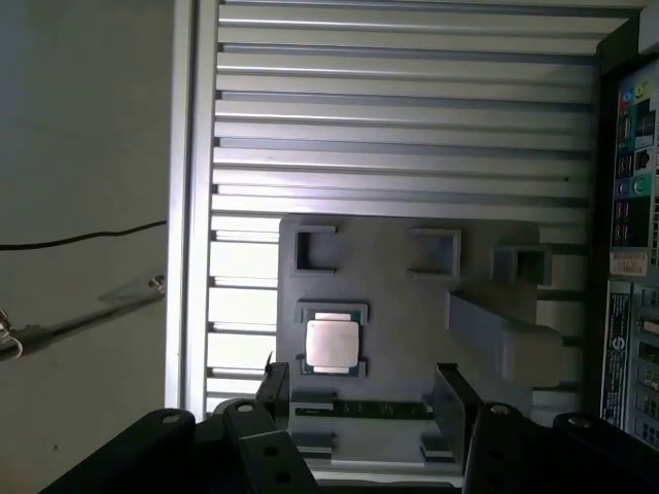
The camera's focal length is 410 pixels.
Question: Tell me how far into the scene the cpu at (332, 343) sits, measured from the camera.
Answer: 0.328 m or so.

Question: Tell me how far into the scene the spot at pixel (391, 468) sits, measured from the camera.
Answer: 0.355 m or so.

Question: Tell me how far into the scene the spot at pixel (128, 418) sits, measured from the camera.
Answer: 1.207 m or so.

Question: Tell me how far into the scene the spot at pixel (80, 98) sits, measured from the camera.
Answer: 1.174 m or so.

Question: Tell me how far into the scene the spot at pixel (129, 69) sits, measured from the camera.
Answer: 1.168 m or so.

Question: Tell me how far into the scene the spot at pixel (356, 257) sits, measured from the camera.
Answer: 0.341 m or so.

